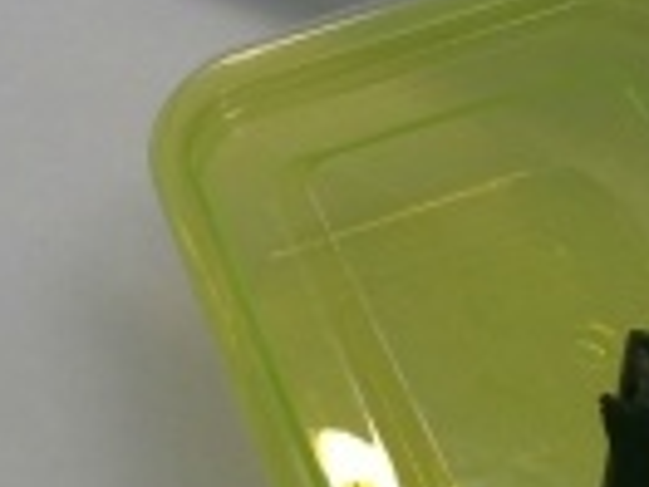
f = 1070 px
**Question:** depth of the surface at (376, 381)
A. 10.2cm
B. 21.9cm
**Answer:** B.

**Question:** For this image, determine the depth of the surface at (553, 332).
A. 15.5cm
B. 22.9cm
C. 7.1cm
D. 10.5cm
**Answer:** B.

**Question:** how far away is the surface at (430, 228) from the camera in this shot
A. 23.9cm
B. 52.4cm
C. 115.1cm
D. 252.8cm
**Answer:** A.

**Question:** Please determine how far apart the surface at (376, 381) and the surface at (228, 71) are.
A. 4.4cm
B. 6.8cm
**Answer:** B.

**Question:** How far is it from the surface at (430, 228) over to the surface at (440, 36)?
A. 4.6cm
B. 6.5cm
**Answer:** A.

